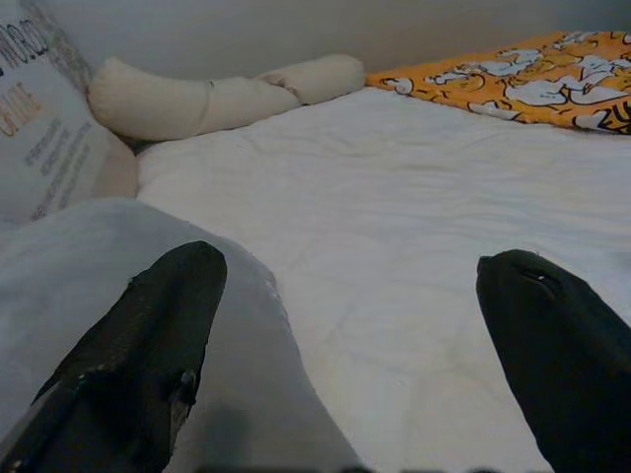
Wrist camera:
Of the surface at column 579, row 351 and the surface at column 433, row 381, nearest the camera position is the surface at column 579, row 351.
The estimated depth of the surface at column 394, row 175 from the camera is 659 millimetres.
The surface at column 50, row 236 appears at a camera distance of 250 millimetres.
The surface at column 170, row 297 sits 73 millimetres from the camera.
